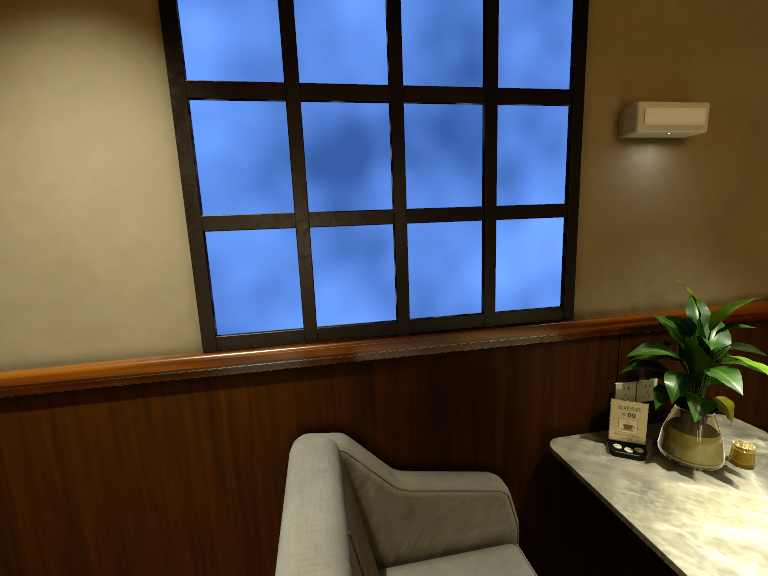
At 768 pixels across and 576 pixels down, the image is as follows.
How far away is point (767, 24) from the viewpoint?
1238 mm

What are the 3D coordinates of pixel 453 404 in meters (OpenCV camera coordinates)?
(0.232, 0.388, 1.234)

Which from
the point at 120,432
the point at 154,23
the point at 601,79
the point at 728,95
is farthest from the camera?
the point at 728,95

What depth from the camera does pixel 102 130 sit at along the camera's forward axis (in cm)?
95.0

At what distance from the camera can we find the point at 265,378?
3.634ft

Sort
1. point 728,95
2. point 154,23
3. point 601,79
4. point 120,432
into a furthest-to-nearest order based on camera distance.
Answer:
point 728,95 → point 601,79 → point 120,432 → point 154,23

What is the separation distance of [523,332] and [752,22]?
127.9 cm

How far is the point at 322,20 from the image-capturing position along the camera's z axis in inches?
39.05

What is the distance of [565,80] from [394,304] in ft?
2.841

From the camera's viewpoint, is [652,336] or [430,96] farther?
[652,336]

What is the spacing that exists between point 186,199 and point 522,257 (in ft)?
3.315

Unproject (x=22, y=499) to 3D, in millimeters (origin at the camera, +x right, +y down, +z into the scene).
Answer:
(-1015, 594, 1040)

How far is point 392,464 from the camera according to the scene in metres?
1.230

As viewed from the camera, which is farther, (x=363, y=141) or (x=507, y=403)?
(x=507, y=403)

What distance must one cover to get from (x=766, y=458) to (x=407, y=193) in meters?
1.375

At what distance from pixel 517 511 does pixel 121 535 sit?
1.297 meters

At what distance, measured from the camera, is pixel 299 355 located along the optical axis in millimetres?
1089

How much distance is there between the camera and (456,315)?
118.7cm

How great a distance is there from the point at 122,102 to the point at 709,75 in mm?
1788

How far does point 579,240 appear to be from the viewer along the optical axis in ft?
4.076

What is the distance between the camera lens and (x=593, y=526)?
4.684ft

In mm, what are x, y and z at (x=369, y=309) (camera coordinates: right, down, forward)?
(-45, 66, 1143)

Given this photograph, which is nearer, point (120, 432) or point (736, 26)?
point (120, 432)
